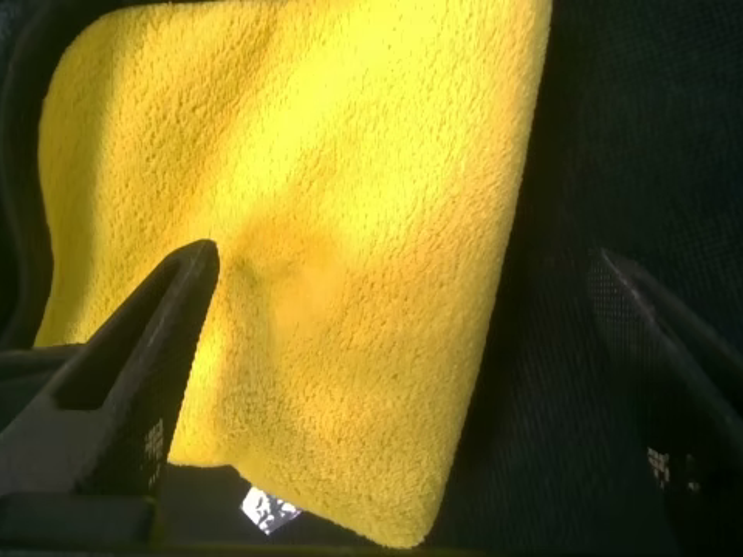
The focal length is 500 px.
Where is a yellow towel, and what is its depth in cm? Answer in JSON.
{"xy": [316, 231], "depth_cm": 13.1}
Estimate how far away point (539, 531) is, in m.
0.15
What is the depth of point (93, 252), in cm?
14.4
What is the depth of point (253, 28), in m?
0.13
